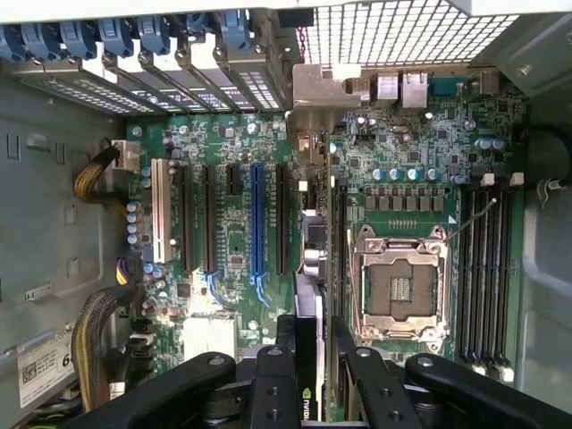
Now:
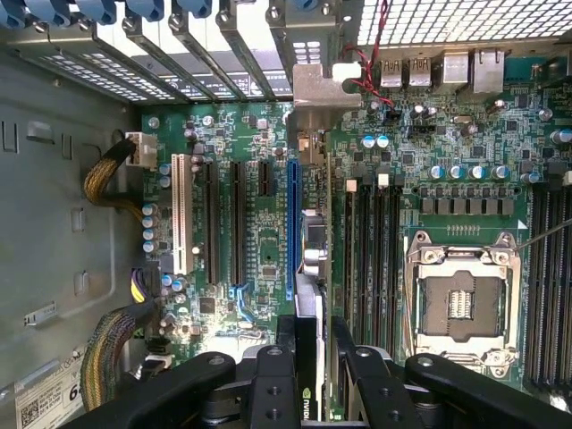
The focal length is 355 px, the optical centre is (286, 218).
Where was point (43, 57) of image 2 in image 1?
[40, 82]
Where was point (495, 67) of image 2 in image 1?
[420, 86]
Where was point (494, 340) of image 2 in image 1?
[429, 319]
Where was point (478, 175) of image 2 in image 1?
[412, 177]
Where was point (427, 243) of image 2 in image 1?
[371, 235]
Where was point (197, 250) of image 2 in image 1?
[174, 242]
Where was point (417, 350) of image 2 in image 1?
[363, 329]
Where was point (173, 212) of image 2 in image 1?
[153, 209]
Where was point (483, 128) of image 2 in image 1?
[418, 136]
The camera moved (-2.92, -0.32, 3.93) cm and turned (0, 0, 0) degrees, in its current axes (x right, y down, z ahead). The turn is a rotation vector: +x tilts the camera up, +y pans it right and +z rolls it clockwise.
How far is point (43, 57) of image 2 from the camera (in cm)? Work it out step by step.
Match in image 1: (40, 82)
Lens distortion: small
Without the rotation = (40, 82) rotated by (0, 0, 0) degrees = (40, 82)
Parallax in y = 82 − 57 = 25 px
Pixels from centre = 82 − 218 = -136 px
Depth = (focal length × move down − pixels from centre × move ahead) / parallax = (355 × (-0.32) − (-136) × 3.93) / 25 = (-113.6 − (-534.48)) / 25 = 420.88 / 25 = 16.8 cm
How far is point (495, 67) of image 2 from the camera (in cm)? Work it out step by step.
Match in image 1: (420, 86)
Lens distortion: small
Without the rotation = (420, 86) rotated by (0, 0, 0) degrees = (420, 86)
Parallax in x = 420 − 495 = -75 px
Pixels from centre = 420 − 286 = 134 px
Depth = (focal length × move right − pixels from centre × move ahead) / parallax = (355 × (-2.92) − 134 × 3.93) / (-75) = (-1036.6 − 526.62) / (-75) = -1563.22 / (-75) = 20.8 cm
